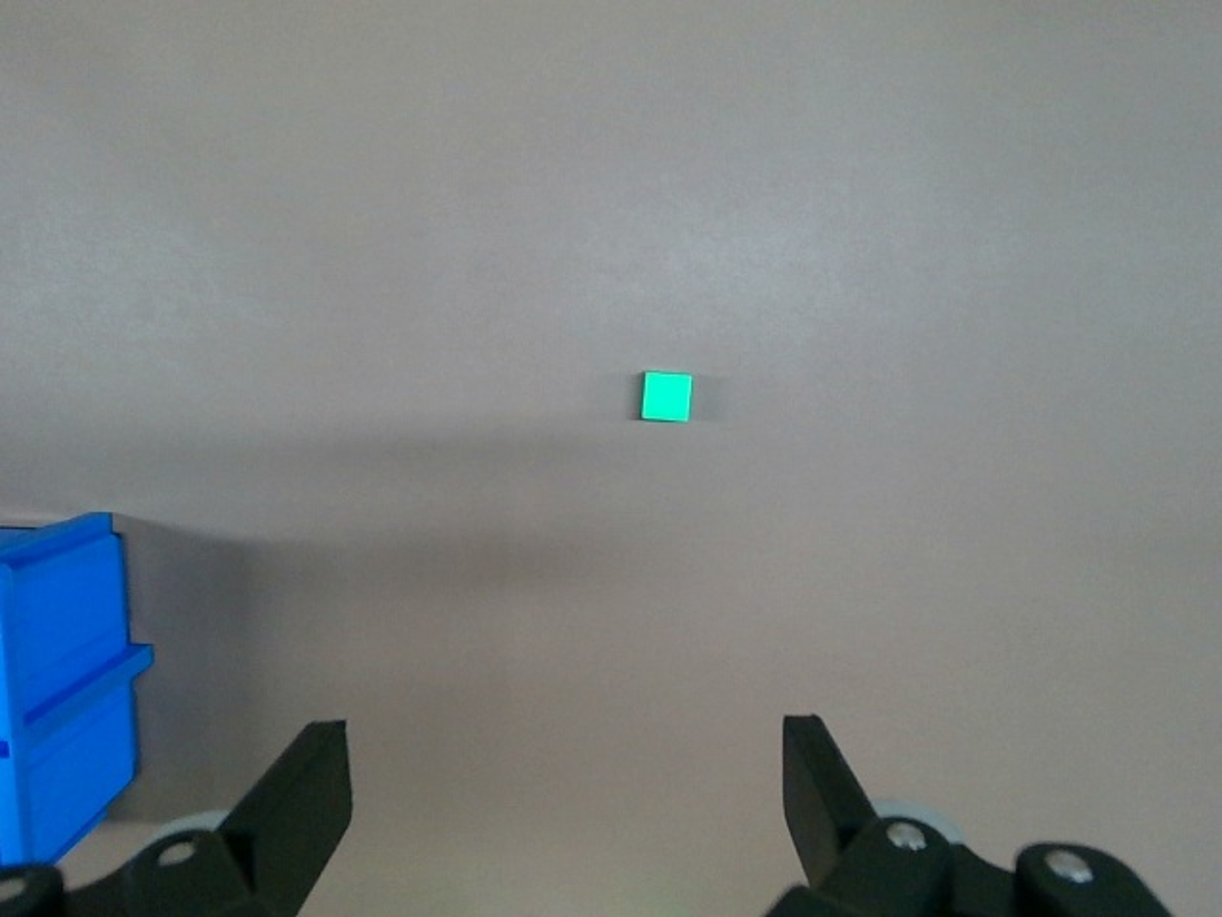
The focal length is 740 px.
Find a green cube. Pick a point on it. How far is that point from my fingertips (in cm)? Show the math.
Where the fingertips would meet: pixel (567, 730), depth ≈ 16.4 cm
Green cube: pixel (669, 390), depth ≈ 56.5 cm
Forward = object depth - fingertip depth = 56.5 - 16.4 = 40.1 cm
Right of the fingertips ≈ 5.2 cm
Down from the fingertips ≈ -11.4 cm
Straight-line distance = √(forward² + right² + down²) = √(40.1² + 5.2² + (-11.4)²) = 42.0 cm
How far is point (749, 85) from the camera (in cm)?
55.2
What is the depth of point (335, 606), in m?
0.624
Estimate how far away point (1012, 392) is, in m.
0.588
